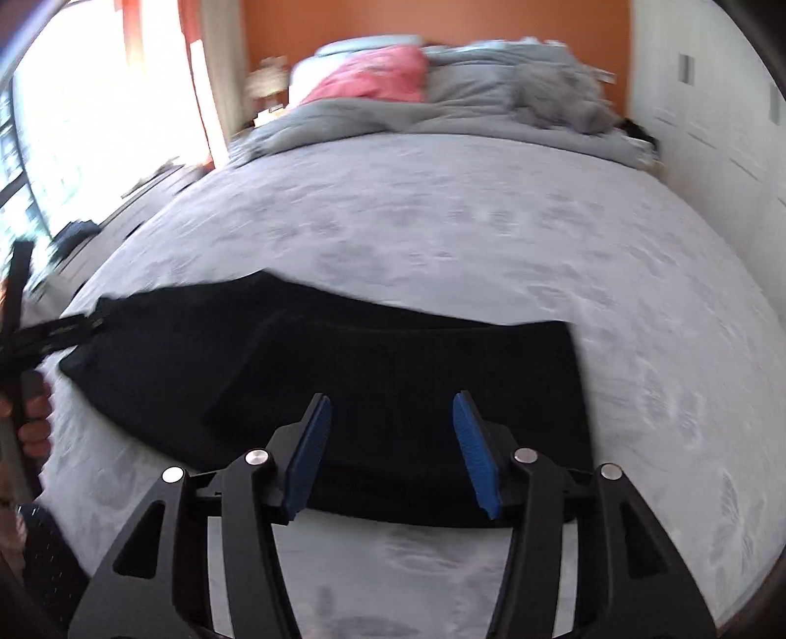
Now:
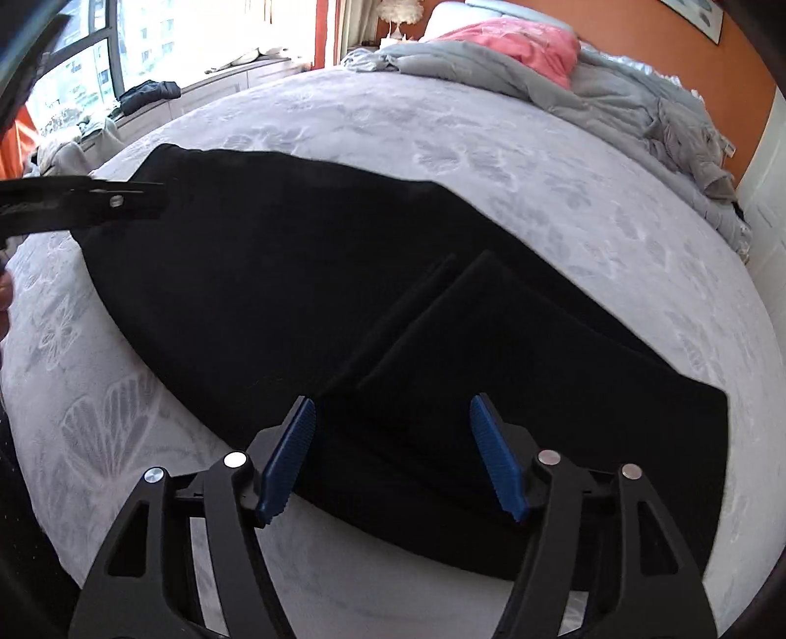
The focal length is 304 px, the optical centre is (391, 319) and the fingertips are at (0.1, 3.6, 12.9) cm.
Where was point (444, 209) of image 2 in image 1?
[267, 290]
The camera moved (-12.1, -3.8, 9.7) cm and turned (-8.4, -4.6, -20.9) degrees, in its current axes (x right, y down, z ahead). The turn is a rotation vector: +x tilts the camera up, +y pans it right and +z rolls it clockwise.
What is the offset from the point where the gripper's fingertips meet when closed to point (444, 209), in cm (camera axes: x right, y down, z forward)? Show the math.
In image 1: (267, 290)
Lens distortion: too large to triangulate
Estimated depth ≈ 21.9 cm
Right of the camera ≈ 4.1 cm
Down from the camera ≈ -8.4 cm
Offset = (right, down, depth) - fingertips = (4.1, -8.4, 21.9) - (0.1, 3.6, 12.9) = (4.0, -12.0, 9.0) cm
Is that point where the fingertips would close? no
